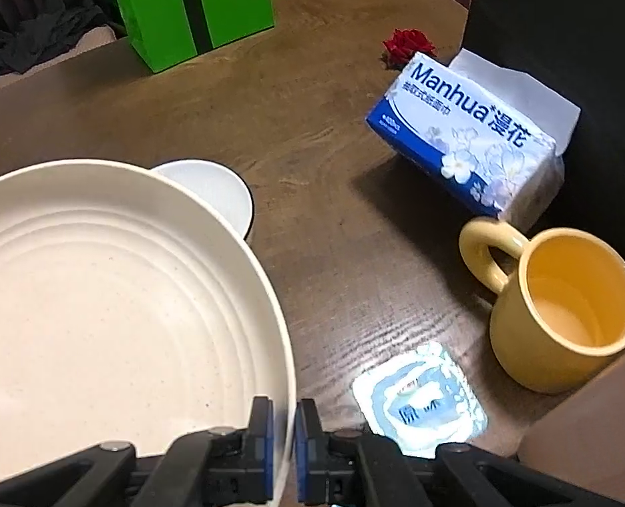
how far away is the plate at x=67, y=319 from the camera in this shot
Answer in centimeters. Depth: 17.2 centimeters.
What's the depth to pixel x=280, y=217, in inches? I'd say 16.6 inches.
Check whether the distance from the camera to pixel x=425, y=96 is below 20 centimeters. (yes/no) no
